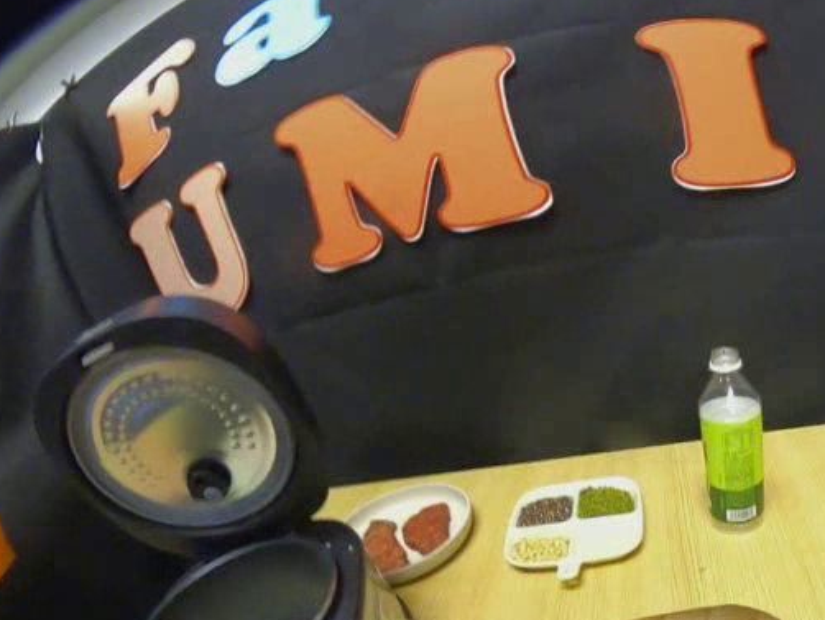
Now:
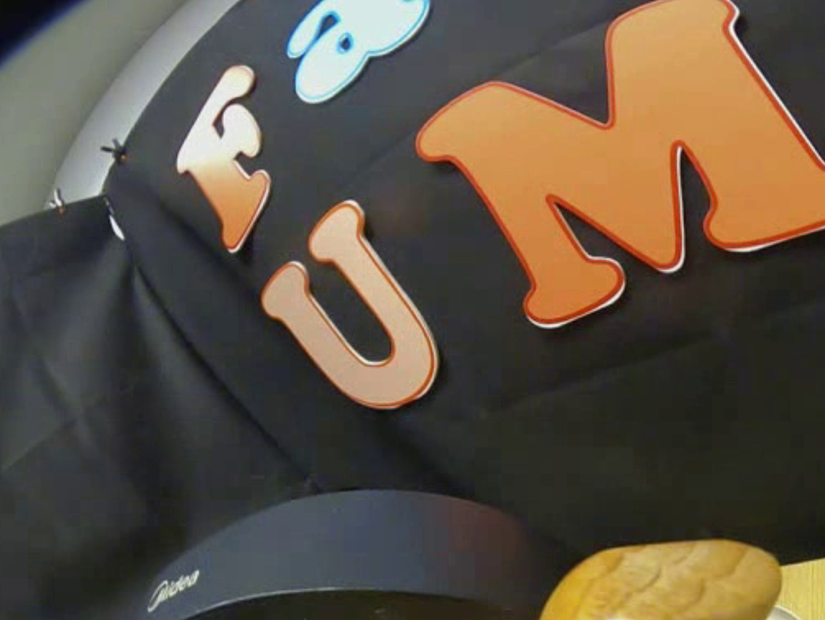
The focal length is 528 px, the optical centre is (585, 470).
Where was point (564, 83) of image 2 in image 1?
[382, 103]
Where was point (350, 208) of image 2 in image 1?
[218, 168]
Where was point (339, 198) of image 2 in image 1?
[213, 159]
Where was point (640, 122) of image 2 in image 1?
[417, 137]
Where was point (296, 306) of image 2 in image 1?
[155, 236]
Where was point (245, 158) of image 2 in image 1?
[159, 116]
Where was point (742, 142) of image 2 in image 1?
[477, 157]
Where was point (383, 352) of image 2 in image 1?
[210, 278]
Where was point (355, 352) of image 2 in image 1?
[189, 276]
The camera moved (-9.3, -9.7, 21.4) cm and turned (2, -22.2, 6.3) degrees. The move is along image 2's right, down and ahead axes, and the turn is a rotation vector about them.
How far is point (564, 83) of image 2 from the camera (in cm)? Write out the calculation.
In image 1: (382, 103)
Lens distortion: too large to triangulate
Depth by eye ≈ 35.5 cm
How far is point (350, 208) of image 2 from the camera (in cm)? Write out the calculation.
In image 1: (218, 168)
Lens distortion: too large to triangulate
Depth by eye ≈ 48.7 cm
